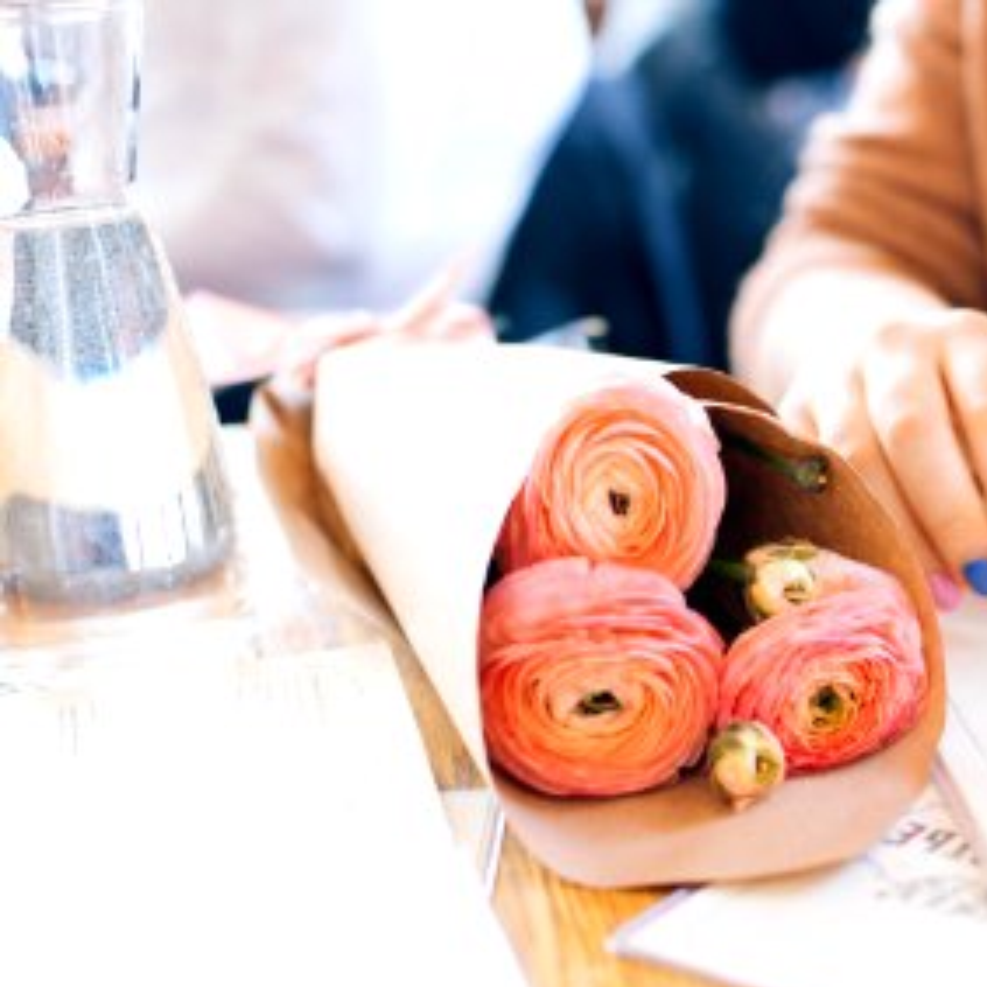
**I want to know how far the paper wrapped bouquet at (638, 600) is from the camera. No need to be exact. Say it as you would aloud.**
seventy-four centimetres

**Find the depth of the pink ranunculus flower at (596, 677). No need to be exact. Say it as you would aloud.**
seventy-three centimetres

**What's the z-distance of the spot at (176, 890) from the camera? No need to be exact. Say it as you would aloud.**
seventy-two centimetres

**How far is the spot at (649, 635) from where the picture was taken? No need to be exact. Say it as you would aloud.**
seventy-four centimetres

**How much is the distance from the spot at (778, 568) to the paper wrapped bouquet at (638, 600)? No need to be exact. Say it as you would aloud.**
five centimetres

**Measure the straight-line distance from the spot at (176, 890) to the pink ranunculus flower at (596, 677). No need to be exact. Say it as you would aloud.**
twelve centimetres

**At what distance from the camera does the spot at (722, 596) appear? No need to be exact. Say it as you would aloud.**
seventy-nine centimetres

